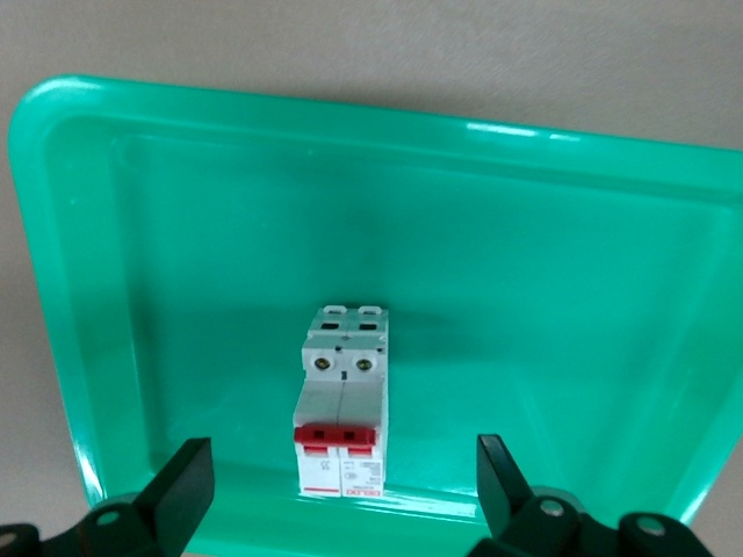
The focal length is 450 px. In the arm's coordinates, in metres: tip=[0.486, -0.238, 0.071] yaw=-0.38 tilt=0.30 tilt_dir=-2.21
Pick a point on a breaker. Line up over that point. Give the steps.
Breaker: pixel (341, 406)
Where the gripper would land: (348, 419)
Offset right in the picture ≈ -0.004 m
Offset up in the picture ≈ 0.001 m
Picture right, in the arm's axes = (cos(yaw), sin(yaw)) = (cos(-0.38), sin(-0.38)) = (0.929, -0.371)
Picture up, in the arm's axes = (-sin(yaw), cos(yaw)) = (0.371, 0.929)
Move = offset right × picture right + offset up × picture up = -0.004 × (0.929, -0.371) + 0.001 × (0.371, 0.929) = (-0.003, 0.002) m
Target = tip + move = (0.486, -0.238) + (-0.003, 0.002) = (0.483, -0.236) m
Distance to move = √((-0.003)² + 0.002²) = 0.004 m
Lined up before moving (within 0.02 m)? 0.004 < 0.02, so yes
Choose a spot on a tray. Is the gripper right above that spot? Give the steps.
Tray: pixel (555, 272)
Where the gripper would land: (348, 419)
Offset right in the picture ≈ 0.091 m
Offset up in the picture ≈ 0.039 m
Picture right, in the arm's axes = (cos(yaw), sin(yaw)) = (cos(-0.38), sin(-0.38)) = (0.929, -0.371)
Picture up, in the arm's axes = (-sin(yaw), cos(yaw)) = (0.371, 0.929)
Move = offset right × picture right + offset up × picture up = 0.091 × (0.929, -0.371) + 0.039 × (0.371, 0.929) = (0.099, 0.002) m
Target = tip + move = (0.486, -0.238) + (0.099, 0.002) = (0.585, -0.236) m
Distance to move = √(0.099² + 0.002²) = 0.099 m
Lined up (within 0.02 m)? 0.099 ≥ 0.02, so no
